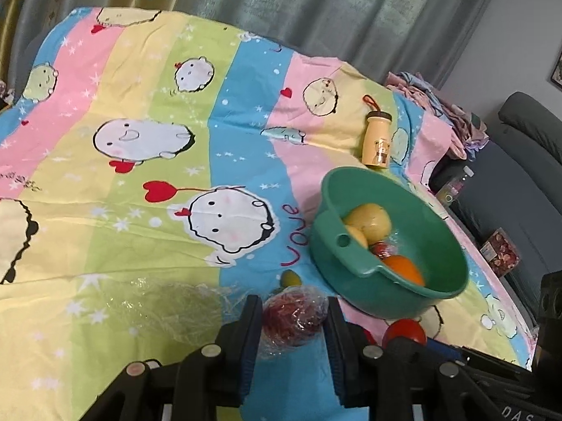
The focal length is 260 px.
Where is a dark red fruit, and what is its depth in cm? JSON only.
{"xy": [293, 317], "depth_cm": 11.4}
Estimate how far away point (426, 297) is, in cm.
19.9
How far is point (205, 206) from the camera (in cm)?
26.8
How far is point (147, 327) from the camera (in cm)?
15.6
